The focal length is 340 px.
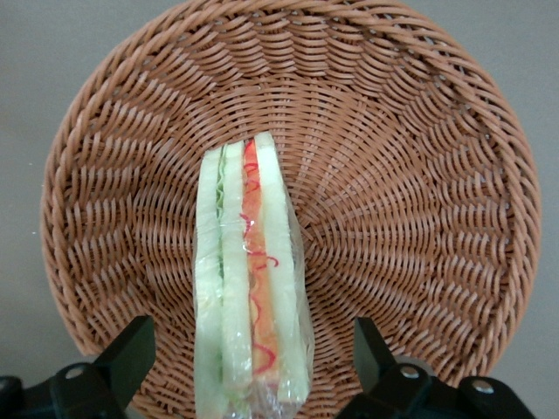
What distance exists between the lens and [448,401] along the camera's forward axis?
0.322 feet

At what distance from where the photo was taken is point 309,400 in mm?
247

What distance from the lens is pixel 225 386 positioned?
14.4 cm

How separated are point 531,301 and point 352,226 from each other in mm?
154

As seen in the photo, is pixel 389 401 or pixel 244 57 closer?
pixel 389 401

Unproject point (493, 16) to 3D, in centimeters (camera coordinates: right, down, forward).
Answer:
(13.8, -12.9, 22.0)

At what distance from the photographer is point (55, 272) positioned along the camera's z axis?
0.693ft

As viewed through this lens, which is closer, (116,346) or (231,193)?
(116,346)

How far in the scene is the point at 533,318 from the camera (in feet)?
0.848

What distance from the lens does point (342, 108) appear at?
0.729 feet

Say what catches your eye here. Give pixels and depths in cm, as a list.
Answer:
- sandwich (249, 279): 15.5 cm
- basket (393, 175): 22.6 cm

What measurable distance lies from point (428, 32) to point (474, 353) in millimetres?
186

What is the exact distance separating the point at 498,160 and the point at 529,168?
0.016 meters

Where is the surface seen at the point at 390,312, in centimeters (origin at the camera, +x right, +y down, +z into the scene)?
(8.0, 7.2, 24.7)

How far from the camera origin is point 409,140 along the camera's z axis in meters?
0.223

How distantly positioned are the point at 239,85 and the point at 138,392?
21.5 cm

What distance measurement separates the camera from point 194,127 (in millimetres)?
229

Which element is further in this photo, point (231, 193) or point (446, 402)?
point (231, 193)
